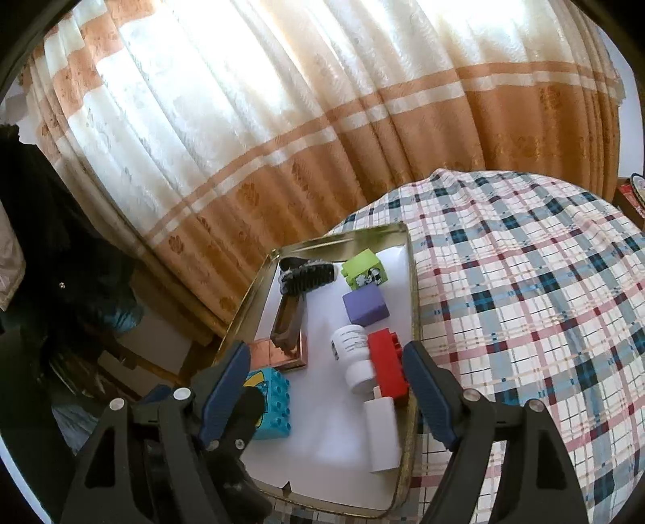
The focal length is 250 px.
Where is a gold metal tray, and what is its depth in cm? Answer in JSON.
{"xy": [334, 248], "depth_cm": 33.0}
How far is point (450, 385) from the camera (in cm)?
7.5
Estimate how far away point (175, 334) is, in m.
1.216
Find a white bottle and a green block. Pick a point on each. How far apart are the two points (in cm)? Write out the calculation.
White bottle: at (379, 410), depth: about 14.4 cm
Green block: at (363, 270), depth: about 26.5 cm
Difference in the image plane: about 9.5 cm
Depth difference = 26.5 - 14.4 = 12.1 cm
Distance = sqrt(difference in the image plane^2 + depth difference^2) = sqrt(9.5^2 + 12.1^2) = 15.4 cm
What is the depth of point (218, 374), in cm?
8.2
